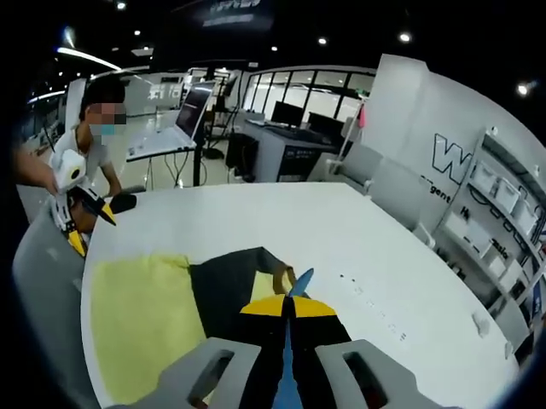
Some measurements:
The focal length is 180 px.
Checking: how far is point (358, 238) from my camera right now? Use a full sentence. The z-distance from the camera to point (358, 238) is 57.6 centimetres.
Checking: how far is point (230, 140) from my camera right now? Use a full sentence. The z-distance from the camera to point (230, 140) is 261.7 centimetres.
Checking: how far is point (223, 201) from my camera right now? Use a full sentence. The z-distance from the camera to point (223, 201) is 54.5 centimetres.
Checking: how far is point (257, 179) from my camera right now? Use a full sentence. The z-distance from the camera to point (257, 179) is 257.9 centimetres.
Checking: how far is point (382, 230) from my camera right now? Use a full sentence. The z-distance from the camera to point (382, 230) is 67.2 centimetres.
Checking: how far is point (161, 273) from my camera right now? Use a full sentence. The z-distance from the camera to point (161, 273) is 27.5 centimetres.
